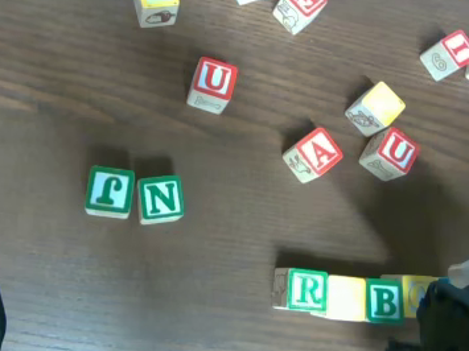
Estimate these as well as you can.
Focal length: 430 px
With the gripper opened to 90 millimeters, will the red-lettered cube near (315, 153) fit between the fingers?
Yes
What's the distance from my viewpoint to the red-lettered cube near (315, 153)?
About 0.331 meters from the camera.
